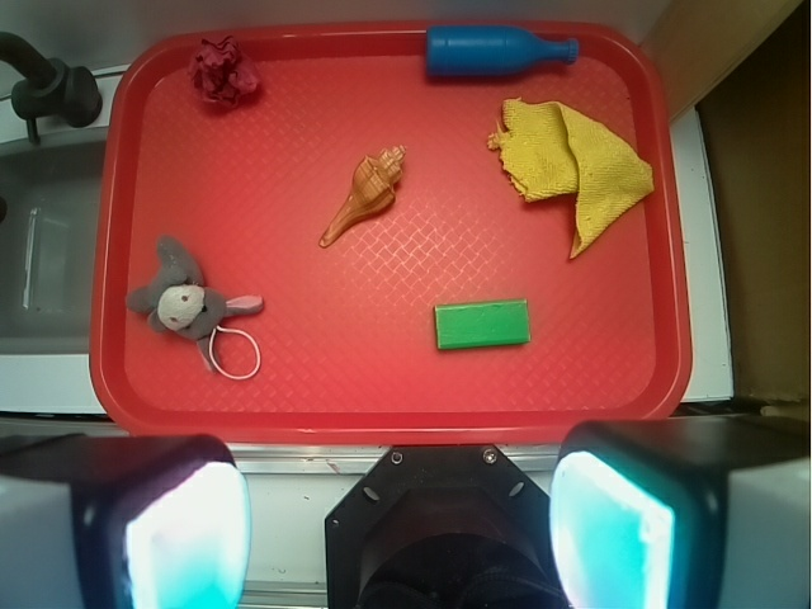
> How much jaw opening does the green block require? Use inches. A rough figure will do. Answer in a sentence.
The span of the green block from edge to edge is 1 inch.
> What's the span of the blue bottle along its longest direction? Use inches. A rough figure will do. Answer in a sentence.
The span of the blue bottle along its longest direction is 4 inches.
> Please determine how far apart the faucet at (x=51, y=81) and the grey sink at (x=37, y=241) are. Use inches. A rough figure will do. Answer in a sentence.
The real-world distance between the faucet and the grey sink is approximately 5 inches.
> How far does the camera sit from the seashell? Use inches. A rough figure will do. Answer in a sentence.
The camera sees the seashell at a depth of 11 inches.
